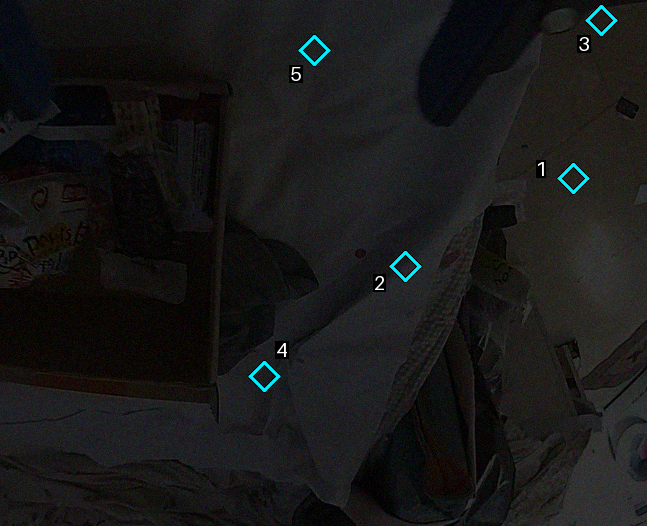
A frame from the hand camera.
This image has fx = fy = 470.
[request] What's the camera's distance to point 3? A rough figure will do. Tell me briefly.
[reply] The camera is separated from point 3 by 733 millimeters.
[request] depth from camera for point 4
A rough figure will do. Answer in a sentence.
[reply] The estimated depth of point 4 from the camera is 566 millimeters.
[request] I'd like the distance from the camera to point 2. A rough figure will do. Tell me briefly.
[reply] By my estimate, point 2 is 400 millimeters from the camera.
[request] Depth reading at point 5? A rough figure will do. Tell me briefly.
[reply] From the lens, point 5 is about 277 millimeters away.
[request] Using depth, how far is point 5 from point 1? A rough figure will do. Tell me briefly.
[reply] The distance from point 5 to point 1 is 1004 millimeters.
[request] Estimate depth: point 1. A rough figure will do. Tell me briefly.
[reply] The range from the camera to point 1 is 1049 millimeters.
